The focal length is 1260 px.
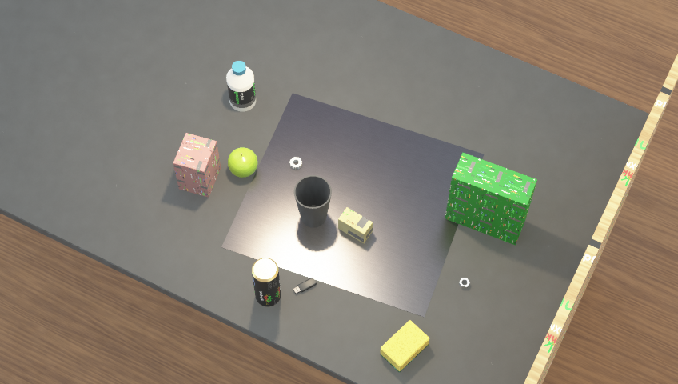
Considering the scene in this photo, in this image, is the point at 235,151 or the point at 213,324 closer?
the point at 235,151

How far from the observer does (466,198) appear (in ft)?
8.447

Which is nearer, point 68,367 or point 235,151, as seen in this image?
point 235,151

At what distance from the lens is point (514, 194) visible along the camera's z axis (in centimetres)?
250.7

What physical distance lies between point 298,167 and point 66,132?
1.714 feet

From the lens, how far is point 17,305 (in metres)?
3.522

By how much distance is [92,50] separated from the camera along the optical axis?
2889 millimetres

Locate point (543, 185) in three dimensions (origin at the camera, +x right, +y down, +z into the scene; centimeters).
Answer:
(44.2, -1.5, 272.8)

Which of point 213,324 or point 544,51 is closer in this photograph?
point 213,324

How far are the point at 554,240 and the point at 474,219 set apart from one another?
0.180 m

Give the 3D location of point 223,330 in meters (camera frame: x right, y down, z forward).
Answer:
(-0.320, 0.382, 3.488)

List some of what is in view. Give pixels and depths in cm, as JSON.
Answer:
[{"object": "cup", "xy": [313, 199], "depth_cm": 268.0}, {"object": "USB stick", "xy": [305, 286], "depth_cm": 260.8}]

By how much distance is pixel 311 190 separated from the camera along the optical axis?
2652 mm

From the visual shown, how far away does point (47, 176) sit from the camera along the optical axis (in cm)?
273.6

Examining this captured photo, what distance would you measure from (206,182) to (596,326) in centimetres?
135.8

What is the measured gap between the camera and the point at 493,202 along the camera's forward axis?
8.341 feet

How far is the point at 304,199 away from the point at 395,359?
0.401 m

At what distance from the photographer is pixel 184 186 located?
2.699 m
